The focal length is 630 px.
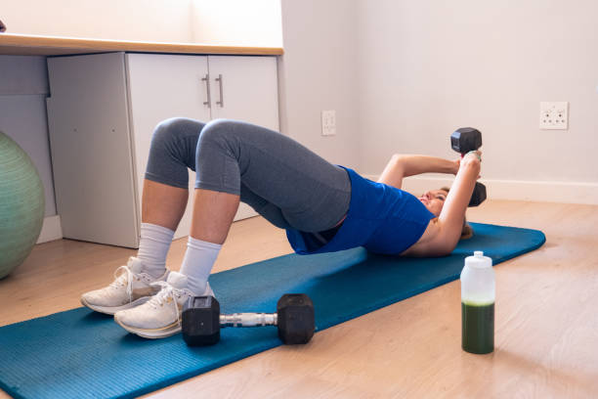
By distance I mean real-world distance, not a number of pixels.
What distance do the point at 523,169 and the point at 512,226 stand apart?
595mm

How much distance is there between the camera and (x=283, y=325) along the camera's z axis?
1.28 meters

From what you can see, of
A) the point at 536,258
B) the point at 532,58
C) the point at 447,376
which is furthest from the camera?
the point at 532,58

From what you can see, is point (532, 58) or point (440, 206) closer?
point (440, 206)

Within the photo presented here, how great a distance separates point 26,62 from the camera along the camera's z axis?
237 cm

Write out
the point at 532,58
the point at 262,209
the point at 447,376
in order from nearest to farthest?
the point at 447,376, the point at 262,209, the point at 532,58

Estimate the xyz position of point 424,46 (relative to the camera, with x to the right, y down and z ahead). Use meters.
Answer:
(0.62, -0.75, 3.07)

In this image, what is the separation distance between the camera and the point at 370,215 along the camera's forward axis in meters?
1.60

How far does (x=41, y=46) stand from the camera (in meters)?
1.91

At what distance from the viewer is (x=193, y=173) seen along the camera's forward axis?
8.27 feet

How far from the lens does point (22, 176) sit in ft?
6.10

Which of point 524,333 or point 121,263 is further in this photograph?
point 121,263

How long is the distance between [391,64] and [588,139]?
1029 millimetres

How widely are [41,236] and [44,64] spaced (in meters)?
0.67

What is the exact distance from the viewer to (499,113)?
9.42ft

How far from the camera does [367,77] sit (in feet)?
10.8

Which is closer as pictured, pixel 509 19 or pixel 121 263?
pixel 121 263

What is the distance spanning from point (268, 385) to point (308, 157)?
52 cm

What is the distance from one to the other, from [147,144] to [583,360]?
64.3 inches

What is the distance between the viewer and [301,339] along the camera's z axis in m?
1.29

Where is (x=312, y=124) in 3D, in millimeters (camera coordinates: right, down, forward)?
(65, -368, 3082)

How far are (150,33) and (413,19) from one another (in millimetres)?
1277

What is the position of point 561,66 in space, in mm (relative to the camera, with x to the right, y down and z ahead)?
(1124, -571, 2680)
